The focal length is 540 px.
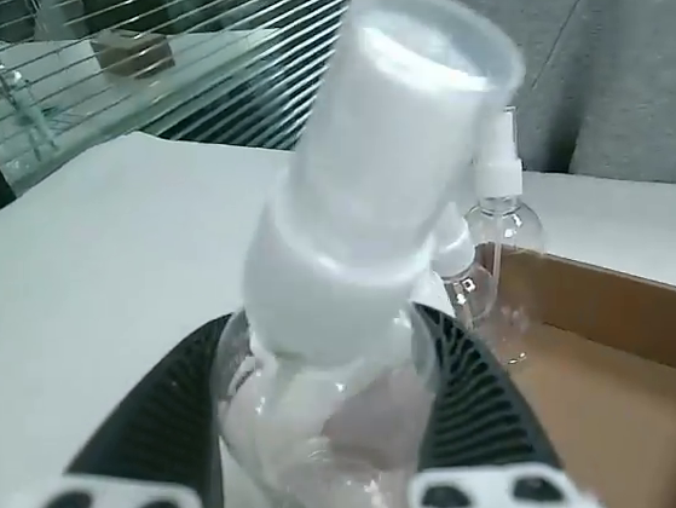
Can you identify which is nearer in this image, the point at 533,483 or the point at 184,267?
the point at 533,483

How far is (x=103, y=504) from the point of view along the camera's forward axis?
7.2 centimetres

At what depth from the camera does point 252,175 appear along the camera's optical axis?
23.93 inches

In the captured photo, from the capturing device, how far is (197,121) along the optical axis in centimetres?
95.4

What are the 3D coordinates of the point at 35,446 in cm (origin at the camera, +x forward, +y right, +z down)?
(36.2, -19.7, 12.6)

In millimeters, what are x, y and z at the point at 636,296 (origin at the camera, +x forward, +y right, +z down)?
(300, 164, 23)

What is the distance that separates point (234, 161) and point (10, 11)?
13.76 inches

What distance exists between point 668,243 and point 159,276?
0.412 metres

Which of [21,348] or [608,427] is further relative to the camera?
[21,348]

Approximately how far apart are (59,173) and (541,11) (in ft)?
1.990

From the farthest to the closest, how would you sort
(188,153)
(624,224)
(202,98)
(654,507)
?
(202,98), (188,153), (624,224), (654,507)

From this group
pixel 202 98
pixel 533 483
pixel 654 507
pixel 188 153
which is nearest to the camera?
pixel 533 483

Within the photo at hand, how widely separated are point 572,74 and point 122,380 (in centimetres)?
41.6

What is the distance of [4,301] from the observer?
0.498 meters

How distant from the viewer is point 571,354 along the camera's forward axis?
1.090 feet

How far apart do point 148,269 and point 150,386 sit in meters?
0.425

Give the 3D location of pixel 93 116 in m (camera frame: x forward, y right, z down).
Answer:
(0.799, -0.357, -0.201)

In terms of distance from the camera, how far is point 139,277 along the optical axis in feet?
1.607

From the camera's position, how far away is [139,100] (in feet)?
2.813

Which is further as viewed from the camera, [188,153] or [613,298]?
[188,153]

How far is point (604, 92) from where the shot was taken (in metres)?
0.430

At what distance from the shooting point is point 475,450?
8.5cm
